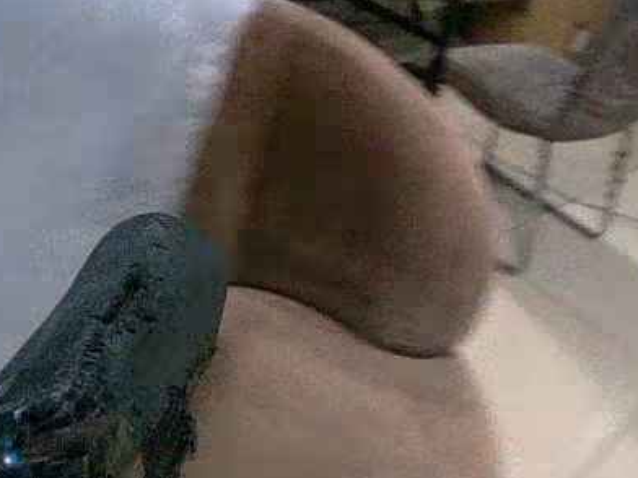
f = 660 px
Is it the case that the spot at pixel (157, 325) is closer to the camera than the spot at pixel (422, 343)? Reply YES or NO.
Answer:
YES
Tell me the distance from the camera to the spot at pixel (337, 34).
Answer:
About 77.1 centimetres
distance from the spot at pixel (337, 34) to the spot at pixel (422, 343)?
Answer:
About 37.8 centimetres
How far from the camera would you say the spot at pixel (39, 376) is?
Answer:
About 6.5 centimetres
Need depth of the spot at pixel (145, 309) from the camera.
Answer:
About 7.6 centimetres
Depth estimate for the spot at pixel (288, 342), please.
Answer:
About 76.6 centimetres
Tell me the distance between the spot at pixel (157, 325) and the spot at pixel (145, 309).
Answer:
About 0.2 centimetres
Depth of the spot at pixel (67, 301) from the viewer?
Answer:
About 7.6 centimetres
